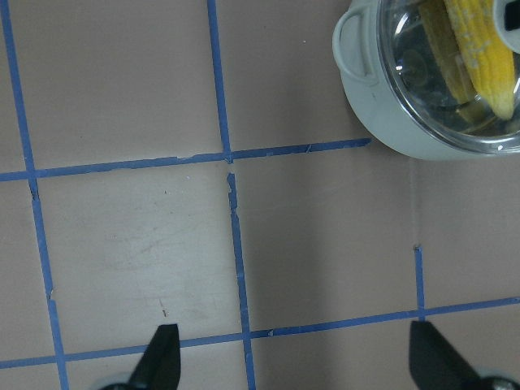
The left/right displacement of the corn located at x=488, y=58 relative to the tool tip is 8.8 inches right.
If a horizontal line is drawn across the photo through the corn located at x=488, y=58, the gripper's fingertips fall below it.
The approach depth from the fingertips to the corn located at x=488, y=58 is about 10.1 inches.
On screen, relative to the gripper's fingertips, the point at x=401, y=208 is higher.
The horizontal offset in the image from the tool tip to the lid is 8.0 inches right.
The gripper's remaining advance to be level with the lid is 11.8 inches.
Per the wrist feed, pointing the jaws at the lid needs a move up.
